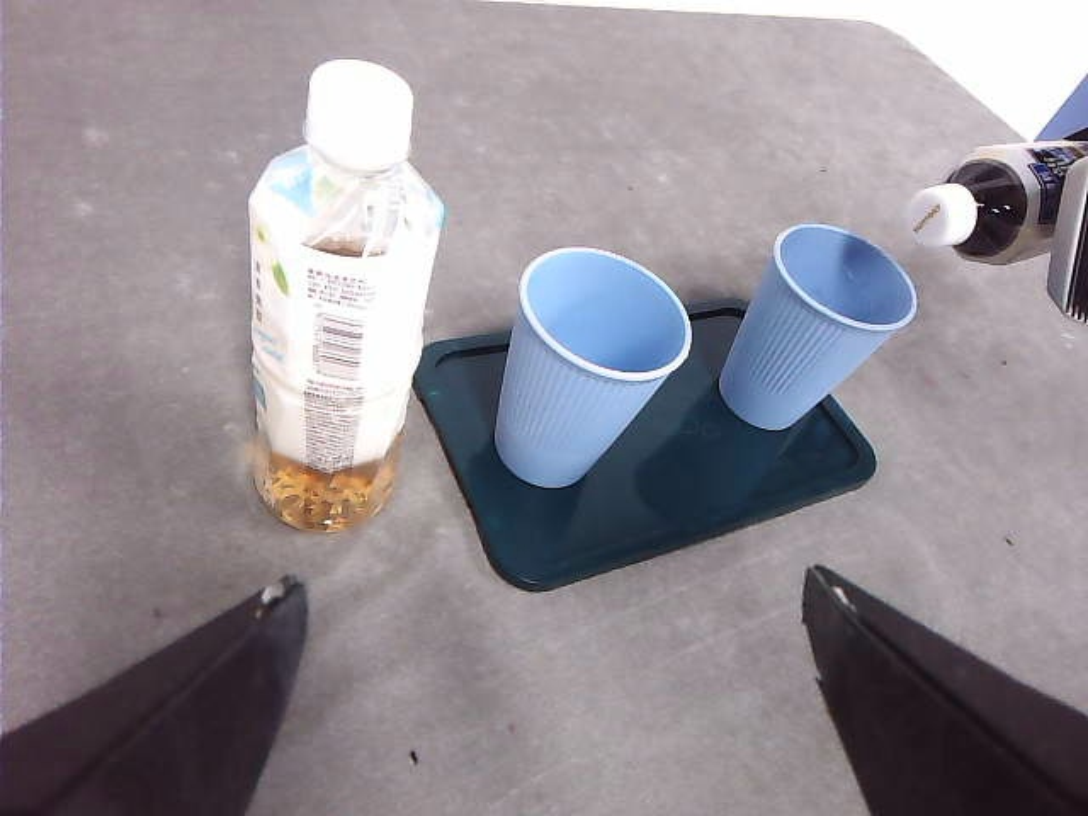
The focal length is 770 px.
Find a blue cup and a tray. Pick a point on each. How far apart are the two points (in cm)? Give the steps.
Blue cup: at (602, 330), depth ≈ 40.1 cm
Tray: at (689, 475), depth ≈ 44.4 cm
Difference across the image ≈ 9.5 cm
Depth difference = 44.4 - 40.1 = 4.3 cm
Straight-line distance = √(difference across the image² + depth difference²) = √(9.5² + 4.3²) = 10.4 cm
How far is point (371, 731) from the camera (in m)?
0.318
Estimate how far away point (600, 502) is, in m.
0.414
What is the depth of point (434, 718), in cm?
32.8
